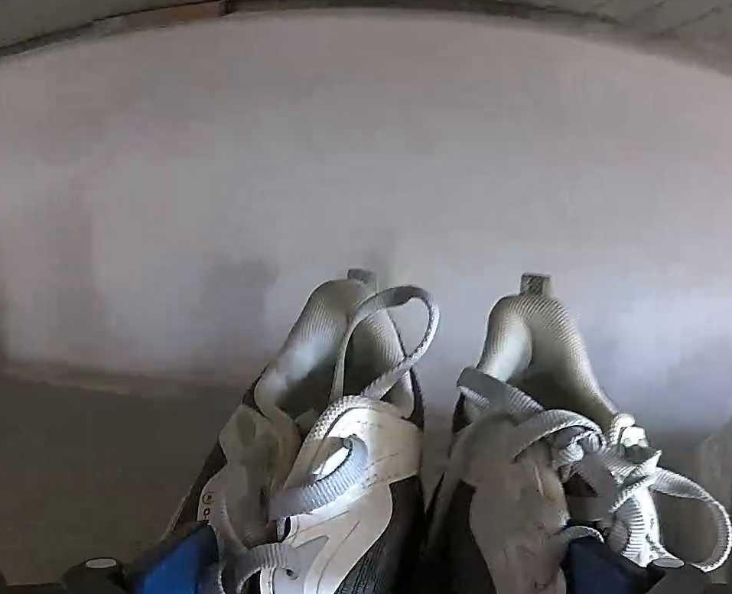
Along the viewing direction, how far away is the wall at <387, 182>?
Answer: About 344 mm
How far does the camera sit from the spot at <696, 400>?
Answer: About 337 mm
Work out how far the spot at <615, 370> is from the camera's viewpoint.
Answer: About 345 mm
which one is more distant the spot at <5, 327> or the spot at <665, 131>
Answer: The spot at <5, 327>
